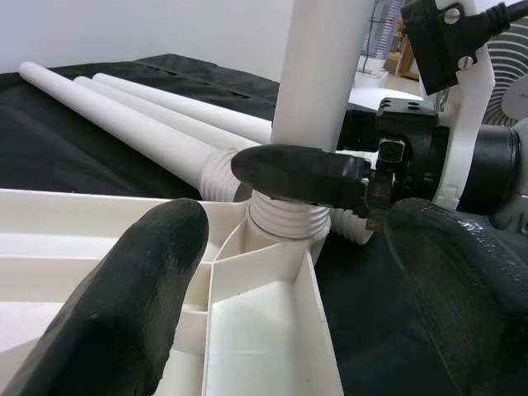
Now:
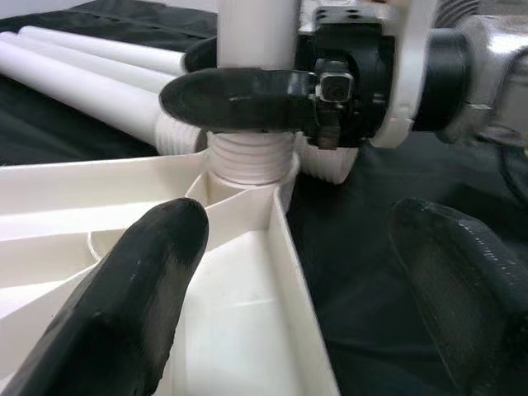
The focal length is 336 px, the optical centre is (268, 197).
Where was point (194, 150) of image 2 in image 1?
[234, 198]
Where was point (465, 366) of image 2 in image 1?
on the gripper
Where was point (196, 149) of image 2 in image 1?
[237, 198]
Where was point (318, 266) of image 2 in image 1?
[337, 322]
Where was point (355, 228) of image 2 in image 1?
[376, 291]
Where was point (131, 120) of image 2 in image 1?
[181, 164]
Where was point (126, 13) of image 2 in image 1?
[182, 69]
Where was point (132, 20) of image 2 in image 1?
[187, 75]
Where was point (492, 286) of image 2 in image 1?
on the gripper
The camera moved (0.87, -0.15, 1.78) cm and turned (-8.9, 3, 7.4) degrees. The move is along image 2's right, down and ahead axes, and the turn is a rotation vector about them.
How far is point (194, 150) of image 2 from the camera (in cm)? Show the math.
Same point in image 1: (234, 198)
Lens distortion: small
Without the rotation = (234, 198) rotated by (8.9, -3, -7.4) degrees = (213, 151)
Disparity in x = 213 - 194 = 19 px
Pixels from centre = 213 - 268 = -55 px
Depth = (focal length · move right - pixels from centre · move ahead) / disparity = (336 · 0.87 - (-55) · 1.78) / 19 = (292.32 - (-97.9)) / 19 = 390.22 / 19 = 20.5 cm
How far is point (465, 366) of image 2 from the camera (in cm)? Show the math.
Same point in image 1: it moves with the camera, so can't triangulate
Estimated depth ≈ 6.5 cm
